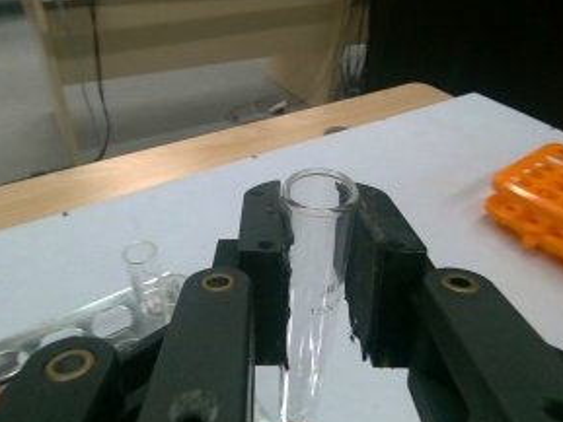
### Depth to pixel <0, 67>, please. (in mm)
It's 2325 mm away.

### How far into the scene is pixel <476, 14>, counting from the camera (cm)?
It's 124.4 cm away.

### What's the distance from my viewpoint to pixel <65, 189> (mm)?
Estimated at 430 mm.

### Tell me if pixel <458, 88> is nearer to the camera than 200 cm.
yes

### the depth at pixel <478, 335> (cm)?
Depth: 6.3 cm.

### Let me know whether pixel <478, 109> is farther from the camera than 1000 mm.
no

